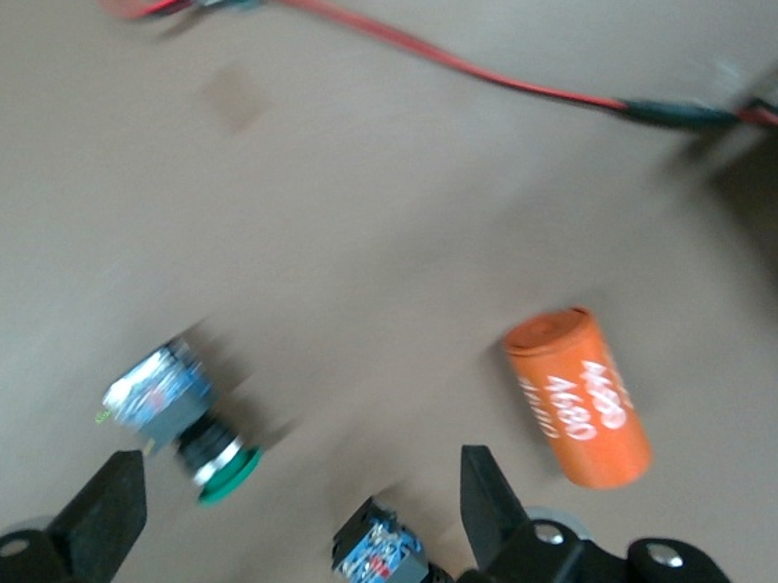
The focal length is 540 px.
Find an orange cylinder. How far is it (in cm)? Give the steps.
Pixel: (581, 398)
Edges: (540, 315), (619, 486)
Span in pixels = sqrt((619 - 540)**2 + (486 - 315)**2) = 188 px
True span ~ 8.9 cm
Depth = focal length * true span / span in pixels = 540 * 8.9 / 188 = 25.6 cm
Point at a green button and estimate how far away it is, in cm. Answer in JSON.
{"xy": [209, 442], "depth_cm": 26.2}
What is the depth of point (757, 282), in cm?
29.1
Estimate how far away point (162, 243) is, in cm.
27.6
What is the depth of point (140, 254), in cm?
27.6
